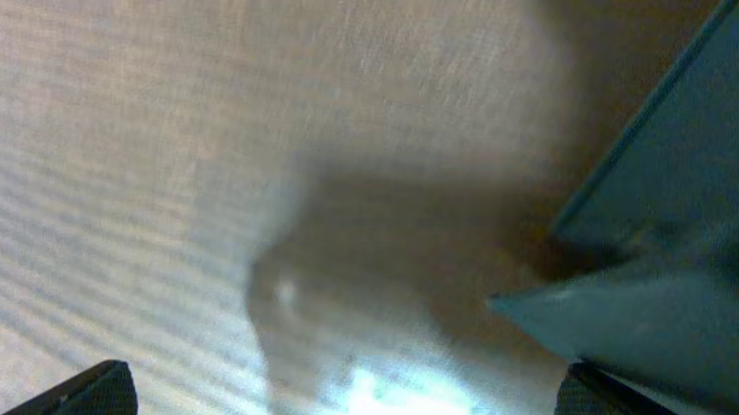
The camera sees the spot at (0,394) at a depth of 145 mm.
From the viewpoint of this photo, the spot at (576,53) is 114 mm away.
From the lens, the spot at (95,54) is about 140 mm away.
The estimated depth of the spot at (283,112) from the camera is 128 mm.
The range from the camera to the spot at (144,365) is 135 mm.
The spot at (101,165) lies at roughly 139 mm from the camera.
